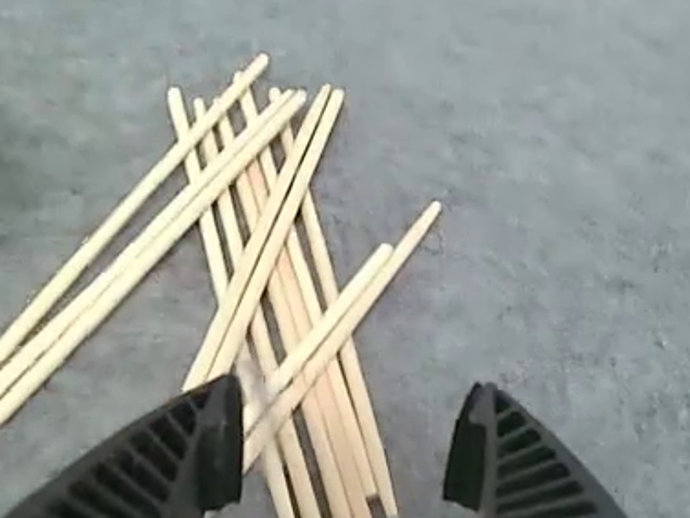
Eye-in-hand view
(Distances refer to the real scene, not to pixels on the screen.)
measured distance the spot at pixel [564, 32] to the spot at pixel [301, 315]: 22.6 cm
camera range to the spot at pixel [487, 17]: 41.1 cm
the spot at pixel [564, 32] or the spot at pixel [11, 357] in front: The spot at pixel [11, 357]
